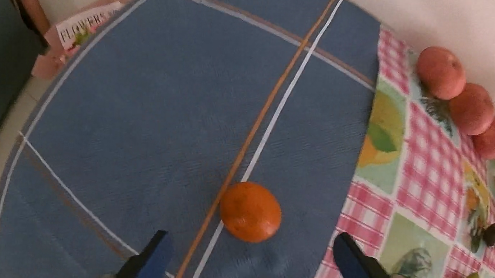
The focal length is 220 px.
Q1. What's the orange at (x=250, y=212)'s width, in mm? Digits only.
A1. 35

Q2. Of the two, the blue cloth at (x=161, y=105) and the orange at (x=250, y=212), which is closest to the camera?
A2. orange

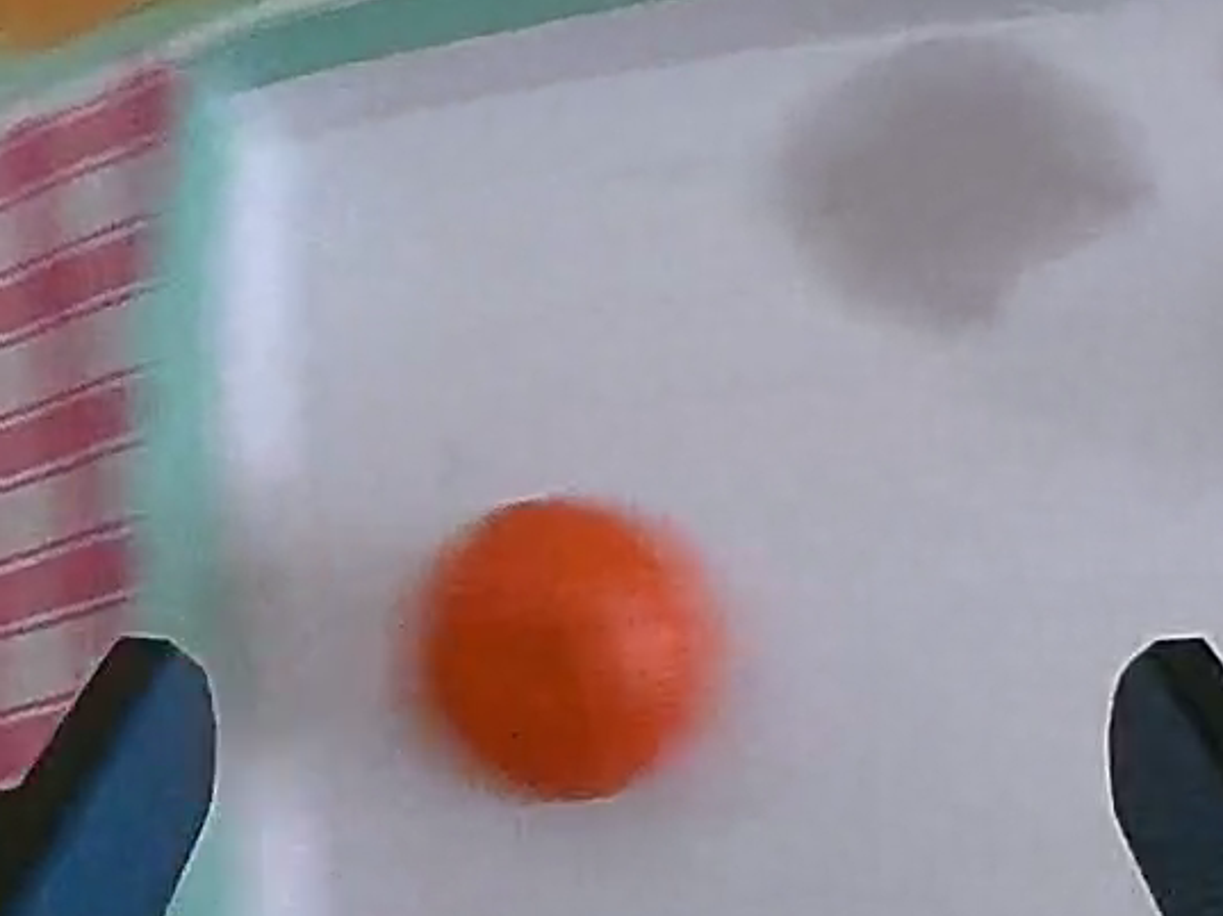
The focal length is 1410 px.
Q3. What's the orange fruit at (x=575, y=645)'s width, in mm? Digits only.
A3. 41

